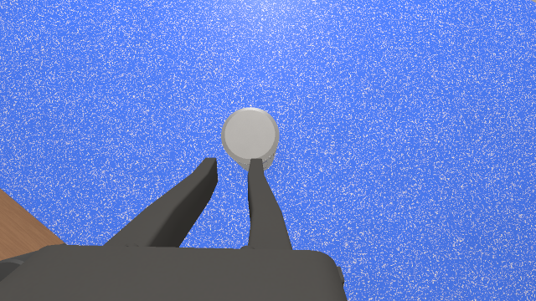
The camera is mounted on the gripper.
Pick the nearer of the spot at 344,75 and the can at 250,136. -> The can at 250,136, I think.
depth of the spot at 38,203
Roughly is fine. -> The depth is 33 cm.
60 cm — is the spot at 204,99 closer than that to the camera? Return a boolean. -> true
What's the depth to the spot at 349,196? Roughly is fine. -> Approximately 34 cm.
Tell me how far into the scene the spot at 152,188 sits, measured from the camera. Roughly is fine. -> It's 34 cm away.
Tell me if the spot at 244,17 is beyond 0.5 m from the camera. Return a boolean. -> false
